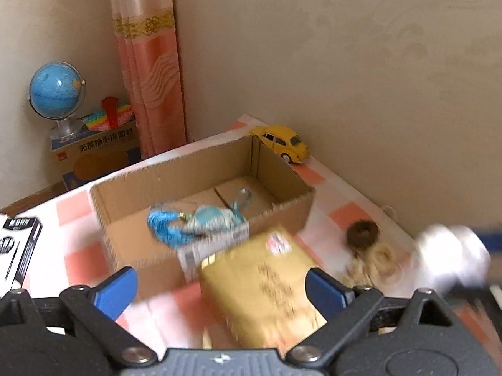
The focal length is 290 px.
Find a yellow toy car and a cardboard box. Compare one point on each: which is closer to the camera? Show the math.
Yellow toy car: at (283, 140), depth ~ 45.4 cm
Cardboard box: at (208, 176), depth ~ 40.1 cm
Compare the depths: 40.1 < 45.4
Closer to the camera: cardboard box
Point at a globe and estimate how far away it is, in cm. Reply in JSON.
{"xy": [55, 88], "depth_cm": 80.8}
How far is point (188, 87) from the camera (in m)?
0.843
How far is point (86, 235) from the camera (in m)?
0.364
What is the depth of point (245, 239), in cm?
29.1
